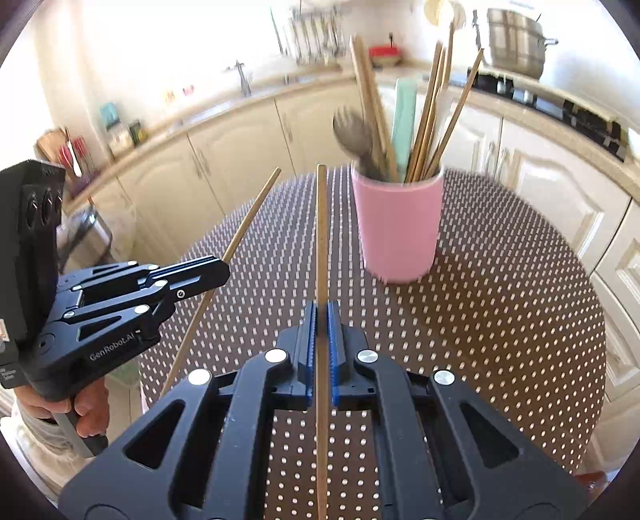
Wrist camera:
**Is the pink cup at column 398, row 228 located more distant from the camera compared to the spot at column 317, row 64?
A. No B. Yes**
A

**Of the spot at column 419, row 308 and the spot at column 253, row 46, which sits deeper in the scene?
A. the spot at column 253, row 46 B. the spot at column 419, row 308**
A

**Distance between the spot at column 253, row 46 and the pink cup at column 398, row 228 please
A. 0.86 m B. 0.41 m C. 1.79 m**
C

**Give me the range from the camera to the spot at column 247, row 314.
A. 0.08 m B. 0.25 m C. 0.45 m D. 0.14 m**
B

